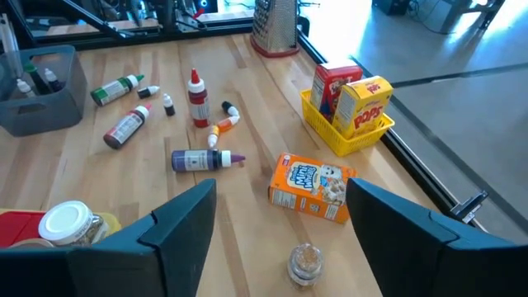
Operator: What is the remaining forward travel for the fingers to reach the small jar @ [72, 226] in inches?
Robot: 5.0
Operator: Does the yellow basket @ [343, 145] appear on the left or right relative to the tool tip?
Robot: right
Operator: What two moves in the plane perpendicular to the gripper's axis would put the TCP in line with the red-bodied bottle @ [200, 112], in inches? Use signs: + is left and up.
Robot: [+5.0, -2.5]
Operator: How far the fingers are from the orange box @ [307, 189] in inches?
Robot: 11.3
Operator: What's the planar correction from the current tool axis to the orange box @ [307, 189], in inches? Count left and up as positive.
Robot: [-2.1, -5.5]
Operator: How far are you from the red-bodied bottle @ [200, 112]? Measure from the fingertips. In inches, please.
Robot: 16.7
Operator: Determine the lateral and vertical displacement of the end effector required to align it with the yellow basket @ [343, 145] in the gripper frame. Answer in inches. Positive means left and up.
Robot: [-5.0, -4.1]
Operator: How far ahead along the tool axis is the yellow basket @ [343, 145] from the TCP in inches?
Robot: 13.1
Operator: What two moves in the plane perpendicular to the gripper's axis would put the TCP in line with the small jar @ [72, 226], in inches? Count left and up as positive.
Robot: [+8.0, -4.6]
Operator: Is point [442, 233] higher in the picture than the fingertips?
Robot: no
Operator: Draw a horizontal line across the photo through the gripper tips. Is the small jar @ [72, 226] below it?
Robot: yes
